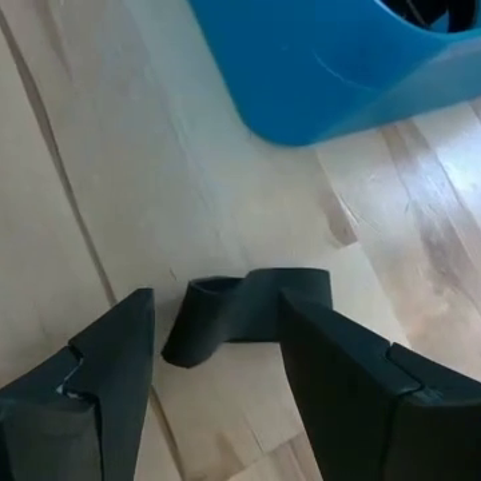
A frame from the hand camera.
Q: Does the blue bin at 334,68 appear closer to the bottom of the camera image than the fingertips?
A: no
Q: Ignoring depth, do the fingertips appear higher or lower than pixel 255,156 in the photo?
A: lower
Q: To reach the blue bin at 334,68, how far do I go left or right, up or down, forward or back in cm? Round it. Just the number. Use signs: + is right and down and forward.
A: +3, -6, +2
